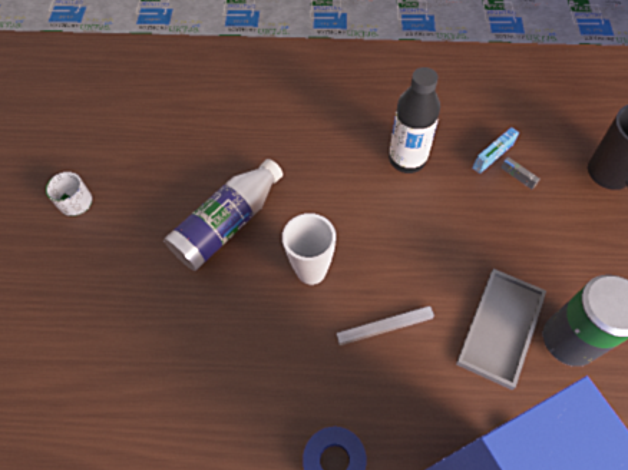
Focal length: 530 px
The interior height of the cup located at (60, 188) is 3.3 centimetres.
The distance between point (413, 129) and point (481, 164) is 12.8 centimetres.
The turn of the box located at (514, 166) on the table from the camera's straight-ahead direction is 42 degrees.
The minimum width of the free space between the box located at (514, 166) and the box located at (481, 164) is 1.4 centimetres.
